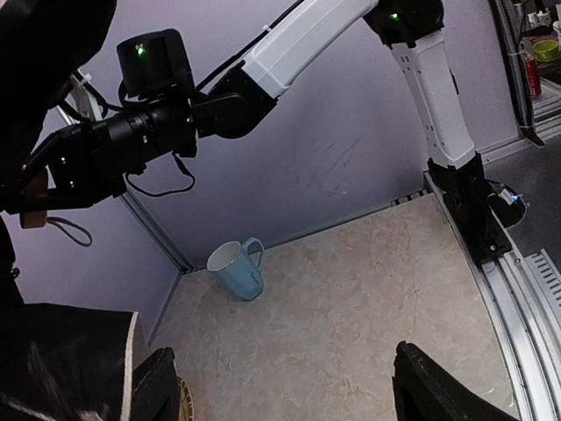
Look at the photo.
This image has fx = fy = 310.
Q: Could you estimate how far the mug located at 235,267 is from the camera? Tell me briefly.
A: The distance between the lens and the mug located at 235,267 is 57.5 cm.
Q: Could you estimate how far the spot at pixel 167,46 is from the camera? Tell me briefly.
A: The distance between the lens and the spot at pixel 167,46 is 26.1 cm.
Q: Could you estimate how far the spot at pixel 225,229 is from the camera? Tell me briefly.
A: The distance between the lens and the spot at pixel 225,229 is 84.1 cm.
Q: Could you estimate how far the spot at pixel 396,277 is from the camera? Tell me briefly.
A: The distance between the lens and the spot at pixel 396,277 is 49.1 cm.
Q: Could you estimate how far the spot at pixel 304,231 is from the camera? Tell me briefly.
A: The distance between the lens and the spot at pixel 304,231 is 81.0 cm.
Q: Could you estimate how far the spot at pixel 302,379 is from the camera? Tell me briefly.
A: The distance between the lens and the spot at pixel 302,379 is 42.2 cm.
